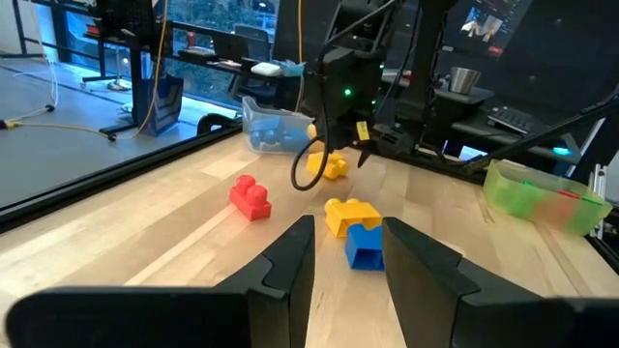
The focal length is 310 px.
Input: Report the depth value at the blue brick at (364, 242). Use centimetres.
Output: About 36.5 centimetres.
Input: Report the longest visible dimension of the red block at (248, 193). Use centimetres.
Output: About 6.7 centimetres.
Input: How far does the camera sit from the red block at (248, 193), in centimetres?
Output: About 41.9 centimetres.
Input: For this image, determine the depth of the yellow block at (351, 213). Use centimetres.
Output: About 41.9 centimetres.
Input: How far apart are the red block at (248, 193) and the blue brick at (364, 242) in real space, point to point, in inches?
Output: About 6.5 inches.
